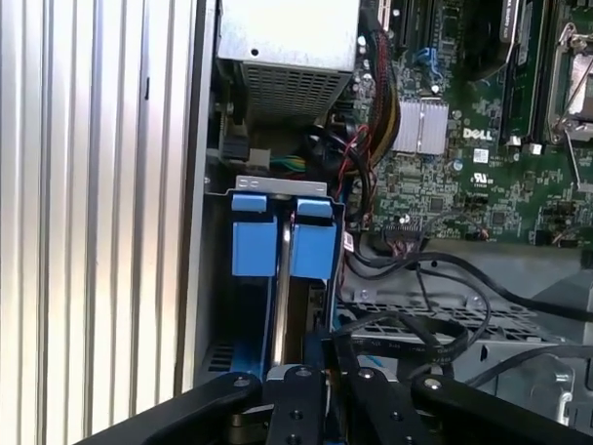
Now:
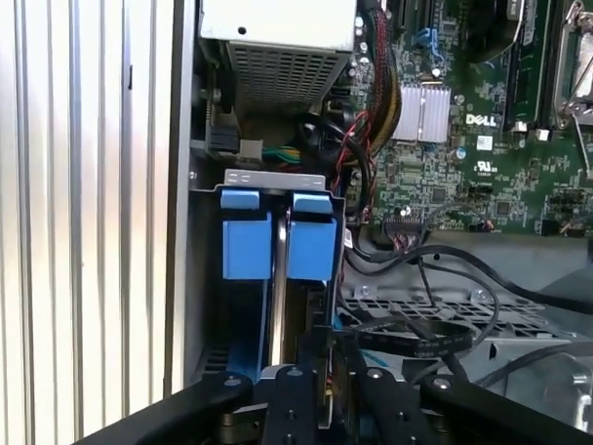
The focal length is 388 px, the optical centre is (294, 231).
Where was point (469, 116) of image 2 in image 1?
[466, 130]
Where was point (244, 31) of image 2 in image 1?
[256, 53]
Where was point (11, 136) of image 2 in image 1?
[35, 140]
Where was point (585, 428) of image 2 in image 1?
[569, 424]
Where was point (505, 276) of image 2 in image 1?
[499, 283]
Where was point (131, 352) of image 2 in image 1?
[140, 348]
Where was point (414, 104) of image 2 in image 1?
[413, 118]
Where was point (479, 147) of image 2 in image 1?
[475, 160]
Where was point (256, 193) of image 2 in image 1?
[264, 198]
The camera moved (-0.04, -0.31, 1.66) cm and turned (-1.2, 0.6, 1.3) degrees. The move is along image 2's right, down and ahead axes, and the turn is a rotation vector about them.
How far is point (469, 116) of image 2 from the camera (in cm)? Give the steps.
Match in image 1: (466, 130)
Lens distortion: small
With the camera's turn undone = (466, 130) rotated by (1.2, -0.6, -1.3) degrees = (460, 118)
Parallax in x = 460 − 469 = -9 px, too small to triangulate
Depth ≈ 31.2 cm
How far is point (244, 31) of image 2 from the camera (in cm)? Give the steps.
Match in image 1: (256, 53)
Lens distortion: small
With the camera's turn undone = (256, 53) rotated by (1.2, -0.6, -1.3) degrees = (247, 44)
Parallax in y = 44 − 31 = 13 px
Pixels from centre = 44 − 231 = -187 px
Depth = (focal length × move down − pixels from centre × move ahead) ÷ parallax = (388 × (-0.31) − (-187) × 1.66) ÷ 13 = (-120.28 − (-310.42)) ÷ 13 = 190.14 ÷ 13 = 14.6 cm
